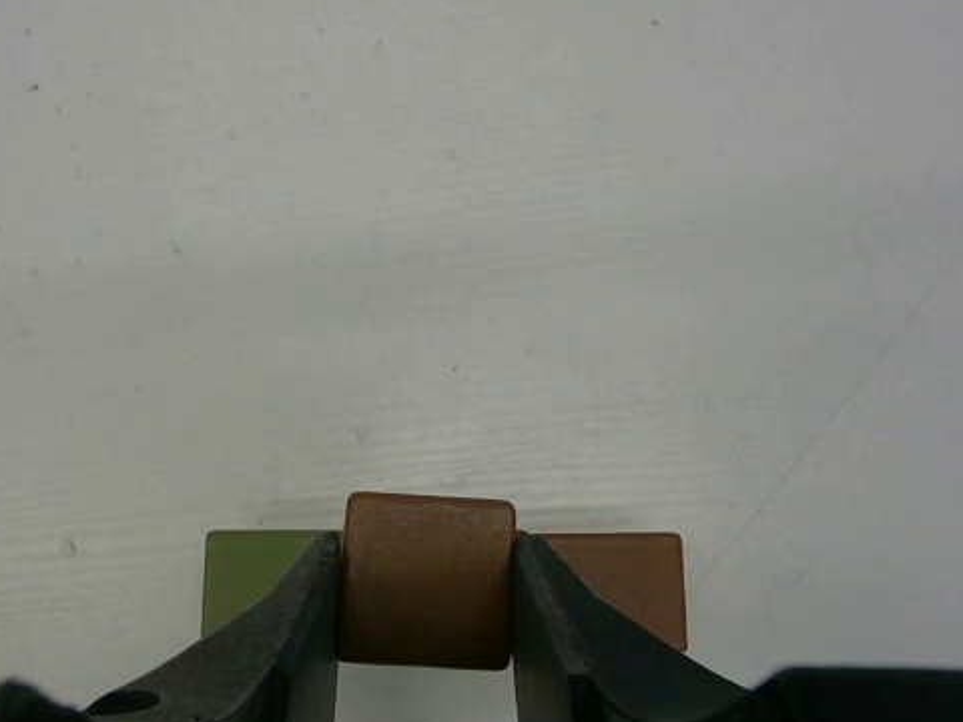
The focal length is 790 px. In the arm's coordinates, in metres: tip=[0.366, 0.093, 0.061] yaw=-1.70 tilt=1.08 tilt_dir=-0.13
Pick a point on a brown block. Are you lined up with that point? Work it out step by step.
Brown block: pixel (426, 558)
Where the gripper would land if lowered vertically: (431, 536)
Offset right in the picture: about 0.000 m
Offset up in the picture: about -0.005 m
Picture right, in the arm's axes = (cos(yaw), sin(yaw)) = (cos(-1.70), sin(-1.70)) = (-0.129, -0.992)
Picture up, in the arm's axes = (-sin(yaw), cos(yaw)) = (0.992, -0.129)
Move = offset right * picture right + offset up * picture up = 0.000 * (-0.129, -0.992) + (-0.005) * (0.992, -0.129) = (-0.005, 0.001) m
Target = tip + move = (0.366, 0.093) + (-0.005, 0.001) = (0.361, 0.094) m
Distance to move = sqrt((-0.005)^2 + 0.001^2) = 0.005 m
Lined up (within 0.02 m)? 0.005 < 0.02, so yes
